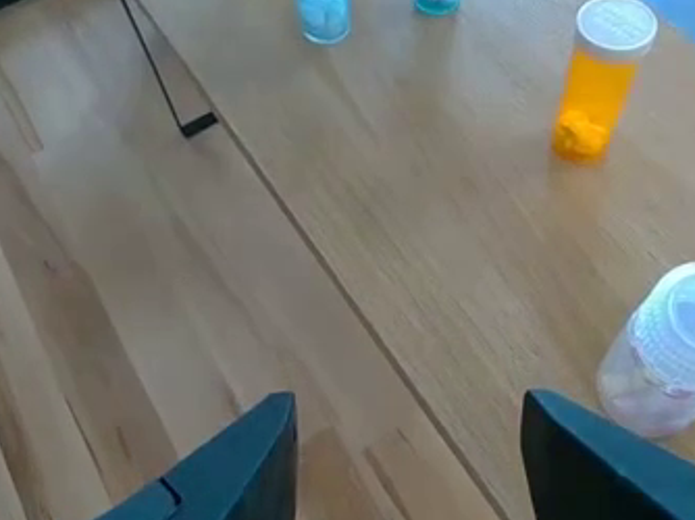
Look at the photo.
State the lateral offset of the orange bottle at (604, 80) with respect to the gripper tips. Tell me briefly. My estimate is 75 mm right.
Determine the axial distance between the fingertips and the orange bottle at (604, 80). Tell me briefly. Roughly 151 mm.
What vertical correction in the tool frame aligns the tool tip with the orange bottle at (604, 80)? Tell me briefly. 46 mm up relative to the gripper axis.
